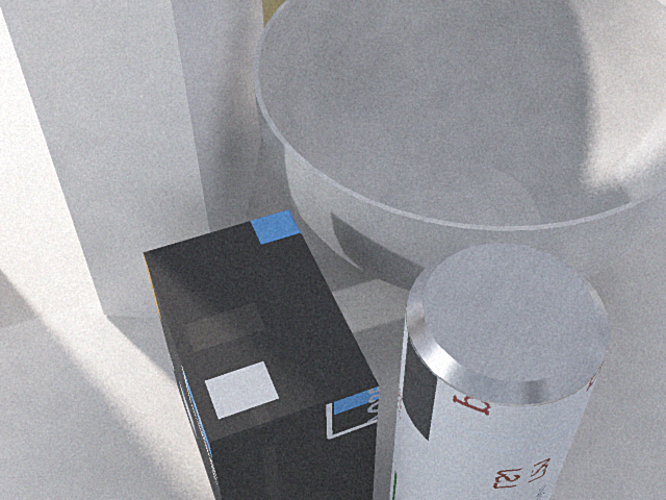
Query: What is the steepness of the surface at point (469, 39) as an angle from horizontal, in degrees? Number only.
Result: 66
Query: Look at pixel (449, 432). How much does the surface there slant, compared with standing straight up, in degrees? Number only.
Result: 0
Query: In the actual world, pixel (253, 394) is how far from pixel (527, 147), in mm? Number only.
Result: 236
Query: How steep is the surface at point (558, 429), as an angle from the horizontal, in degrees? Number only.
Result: 90
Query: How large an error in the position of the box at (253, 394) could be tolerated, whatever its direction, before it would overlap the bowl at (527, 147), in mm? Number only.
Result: 14
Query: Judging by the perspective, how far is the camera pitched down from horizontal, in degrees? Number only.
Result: 49
